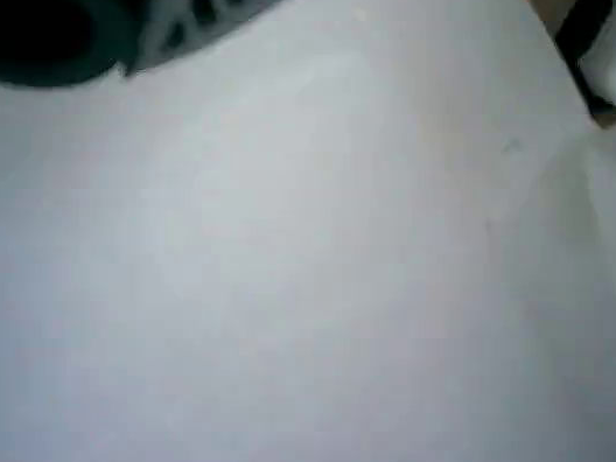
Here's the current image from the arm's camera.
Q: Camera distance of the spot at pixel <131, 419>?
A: 0.158 metres.
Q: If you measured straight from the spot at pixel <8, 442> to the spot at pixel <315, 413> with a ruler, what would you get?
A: 0.089 metres.
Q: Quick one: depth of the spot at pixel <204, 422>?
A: 0.163 metres.
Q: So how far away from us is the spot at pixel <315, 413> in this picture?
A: 0.169 metres.
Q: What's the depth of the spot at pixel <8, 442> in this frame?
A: 0.148 metres.
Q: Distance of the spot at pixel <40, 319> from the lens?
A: 0.148 metres.
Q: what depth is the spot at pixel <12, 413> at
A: 0.148 metres.
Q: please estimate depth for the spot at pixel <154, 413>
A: 0.159 metres.
